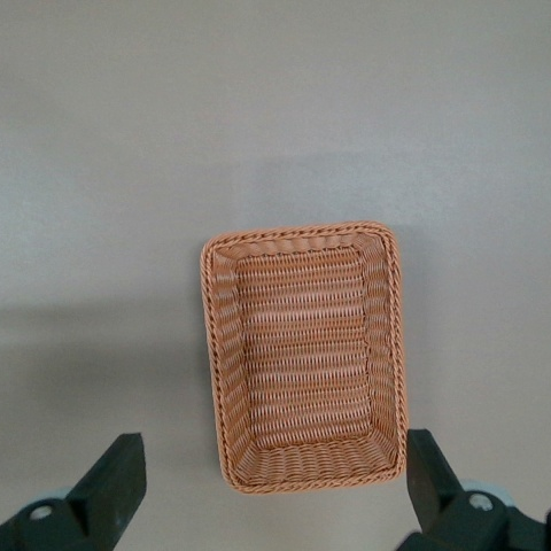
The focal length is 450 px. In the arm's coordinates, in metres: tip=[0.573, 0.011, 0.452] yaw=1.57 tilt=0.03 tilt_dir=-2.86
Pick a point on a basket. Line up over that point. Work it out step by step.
Basket: at (303, 232)
Where the gripper would land: (298, 294)
Offset right in the image ≈ 0.009 m
Offset up in the image ≈ 0.083 m
Image right, in the arm's axes = (cos(yaw), sin(yaw)) = (cos(1.57), sin(1.57)) = (0.001, 1.000)
Image up, in the arm's axes = (-sin(yaw), cos(yaw)) = (-1.000, 0.001)
Move = offset right × image right + offset up × image up = 0.009 × (0.001, 1.000) + 0.083 × (-1.000, 0.001) = (-0.083, 0.009) m
Goal = tip + move = (0.573, 0.011) + (-0.083, 0.009) = (0.490, 0.020) m
Distance to move = √((-0.083)² + 0.009²) = 0.083 m
Lined up already (within 0.02 m)? 0.083 ≥ 0.02, so no
